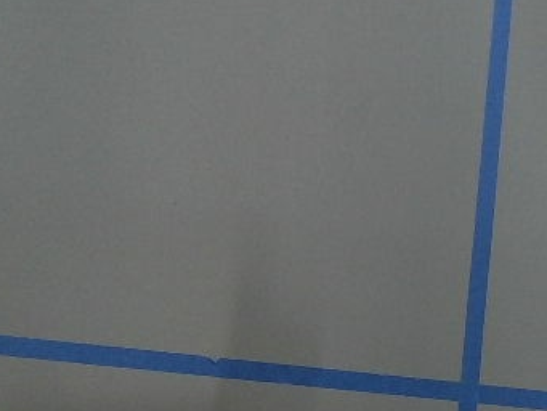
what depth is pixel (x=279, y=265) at 15.6 in or so.
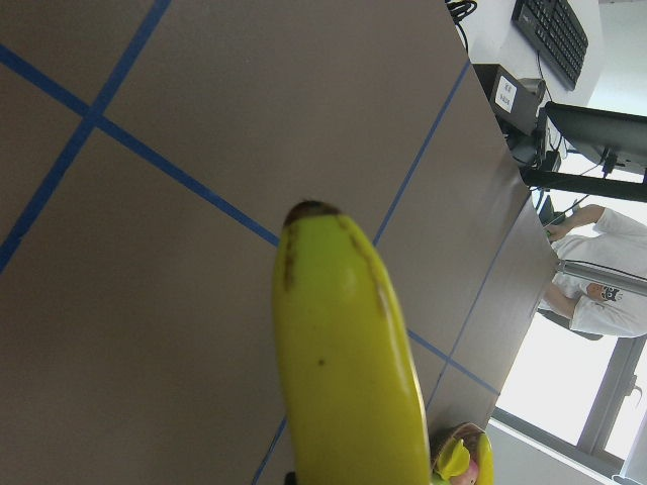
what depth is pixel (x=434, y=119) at 26.9 in or so.
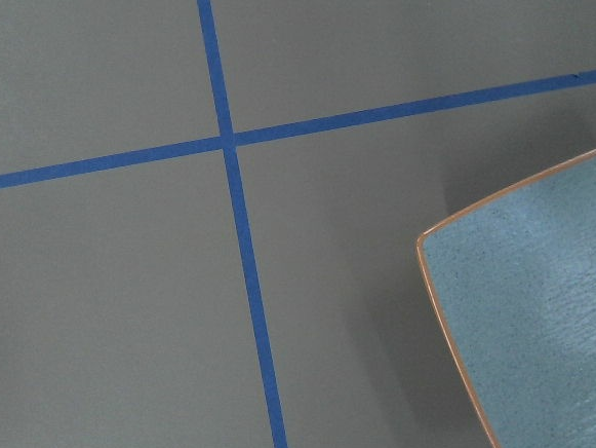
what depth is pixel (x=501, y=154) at 14.4 in or so.
